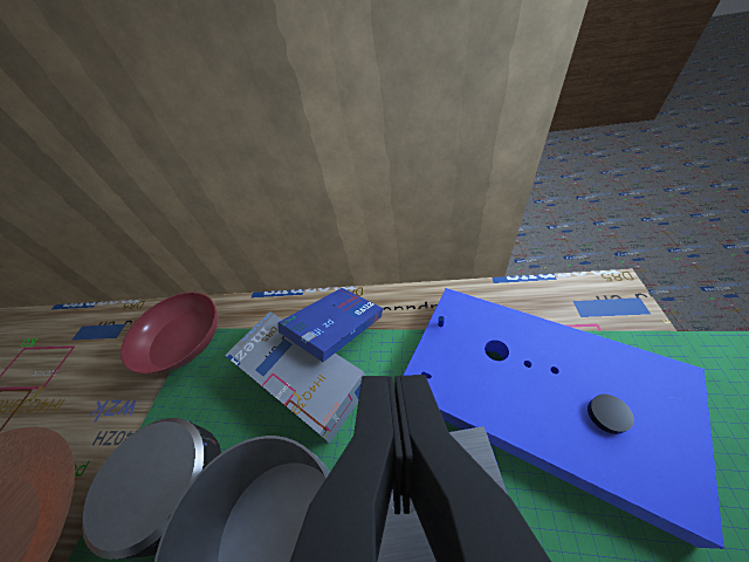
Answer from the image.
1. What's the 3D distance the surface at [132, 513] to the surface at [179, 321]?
roughly 7.5 in
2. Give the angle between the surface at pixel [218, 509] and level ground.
roughly 79°
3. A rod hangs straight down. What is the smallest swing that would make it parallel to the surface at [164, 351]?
roughly 90°
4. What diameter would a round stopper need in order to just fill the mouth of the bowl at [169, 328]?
roughly 3.7 in
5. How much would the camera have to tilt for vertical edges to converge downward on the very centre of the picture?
roughly 41°
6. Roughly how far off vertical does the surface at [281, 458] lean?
roughly 13°
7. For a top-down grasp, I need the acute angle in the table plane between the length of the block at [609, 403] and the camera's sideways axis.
roughly 29°
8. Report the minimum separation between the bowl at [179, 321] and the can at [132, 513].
roughly 2.0 in
